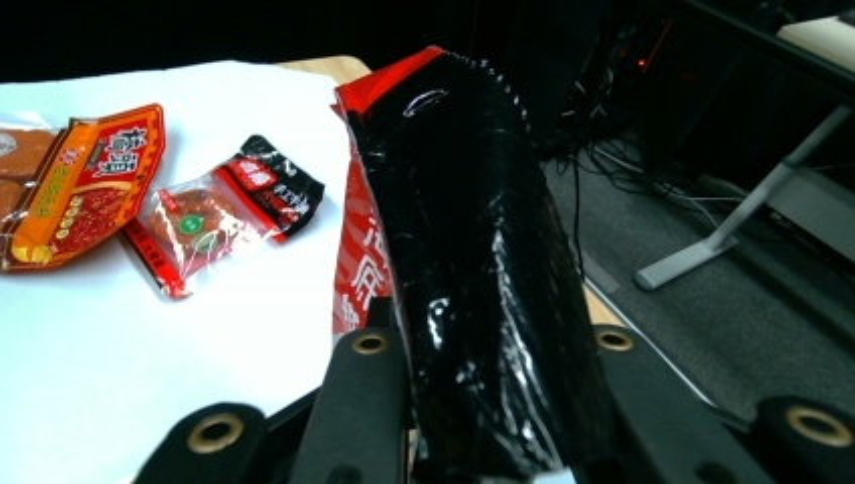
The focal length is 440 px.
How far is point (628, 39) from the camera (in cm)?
167.9
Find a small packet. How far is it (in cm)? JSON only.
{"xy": [208, 216], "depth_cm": 35.3}
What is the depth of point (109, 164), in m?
0.383
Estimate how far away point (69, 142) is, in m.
0.387
